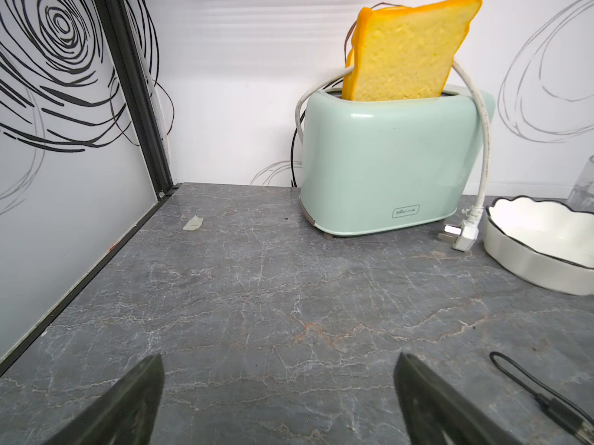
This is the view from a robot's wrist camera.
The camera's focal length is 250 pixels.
**Please tell me the depth of the spot at pixel <261, 316> as seen from the camera.
[a] 398 mm
[b] 161 mm
[c] 253 mm**
c

**Looking at this photo, what's the depth of the spot at pixel <555, 130>?
[a] 211 mm
[b] 462 mm**
b

**how far apart the spot at pixel <398, 94> and the spot at pixel <172, 53>
[a] 384 mm
[b] 271 mm
[c] 543 mm**
a

